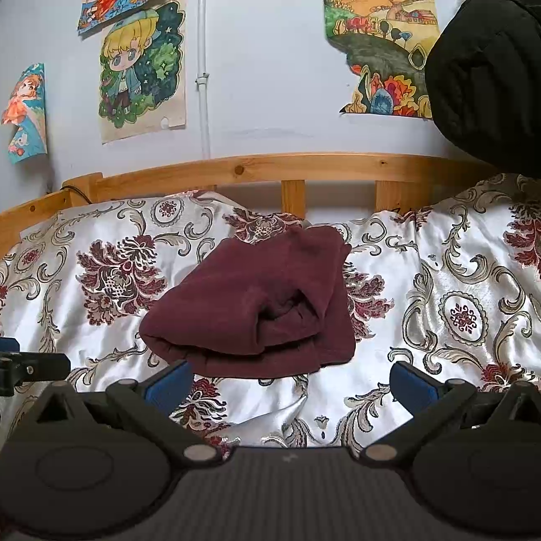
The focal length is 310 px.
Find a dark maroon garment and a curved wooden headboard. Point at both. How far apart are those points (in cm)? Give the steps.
Dark maroon garment: at (263, 311), depth ≈ 30.6 cm
Curved wooden headboard: at (404, 181), depth ≈ 55.7 cm
Gap in the image plane ≈ 34.1 cm
Depth gap = 55.7 − 30.6 = 25.1 cm
Distance = √(gap in the image plane² + depth gap²) = √(34.1² + 25.1²) = 42.3 cm
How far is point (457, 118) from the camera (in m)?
0.33
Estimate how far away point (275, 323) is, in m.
0.30
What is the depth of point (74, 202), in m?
0.61
